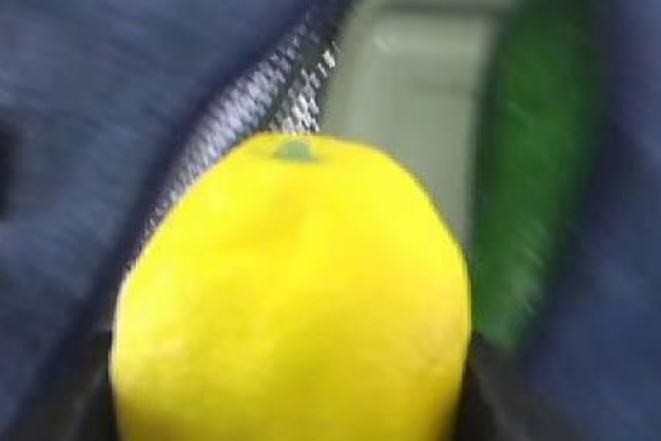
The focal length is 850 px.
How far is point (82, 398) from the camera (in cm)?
9.6
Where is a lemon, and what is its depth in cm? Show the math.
Pixel: (293, 319)
Edges: (111, 365), (452, 414)
Span in pixels = √((452 - 111)² + (414 - 365)²) = 345 px
Real span ≈ 4.1 cm
Distance from the camera = focal length × real span / span in pixels = 850 × 4.1 / 345 = 10.1 cm
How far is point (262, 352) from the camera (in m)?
0.098
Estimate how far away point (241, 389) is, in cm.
9.8
